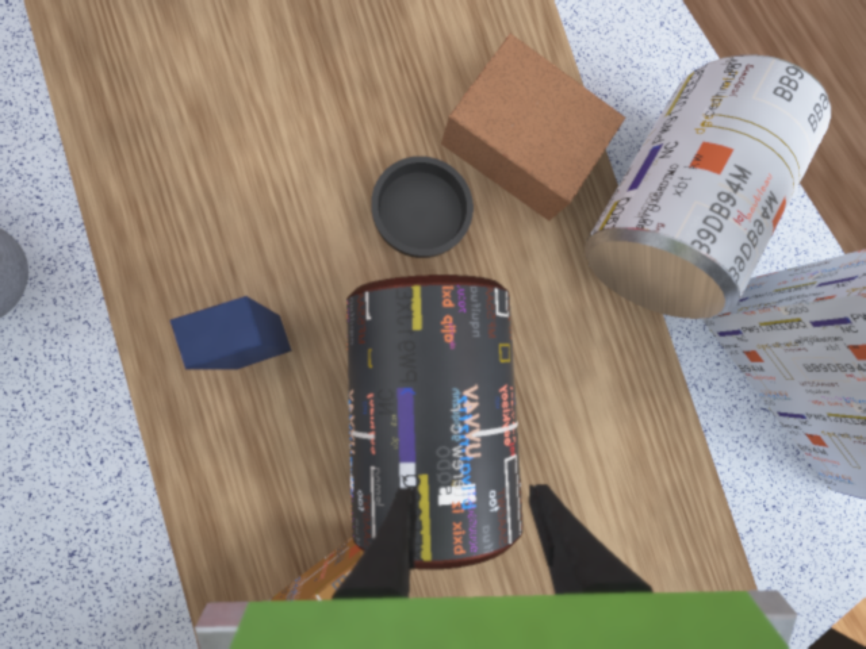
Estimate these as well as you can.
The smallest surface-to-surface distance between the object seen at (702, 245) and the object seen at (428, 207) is 60 millimetres.
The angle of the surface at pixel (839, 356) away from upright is 0°.
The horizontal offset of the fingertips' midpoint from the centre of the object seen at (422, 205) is 122 millimetres.
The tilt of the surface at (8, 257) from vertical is 3°.
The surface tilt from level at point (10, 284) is 86°.
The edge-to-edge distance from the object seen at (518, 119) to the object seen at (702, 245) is 15 millimetres.
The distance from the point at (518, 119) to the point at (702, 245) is 108 millimetres.
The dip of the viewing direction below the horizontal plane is 81°.
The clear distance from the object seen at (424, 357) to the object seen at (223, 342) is 30 millimetres.
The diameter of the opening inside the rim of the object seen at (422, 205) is 47 millimetres.
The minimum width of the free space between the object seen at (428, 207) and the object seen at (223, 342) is 66 millimetres.
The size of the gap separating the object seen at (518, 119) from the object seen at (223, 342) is 129 millimetres.
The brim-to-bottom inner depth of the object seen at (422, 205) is 10 millimetres.
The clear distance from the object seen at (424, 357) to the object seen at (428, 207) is 22 millimetres.
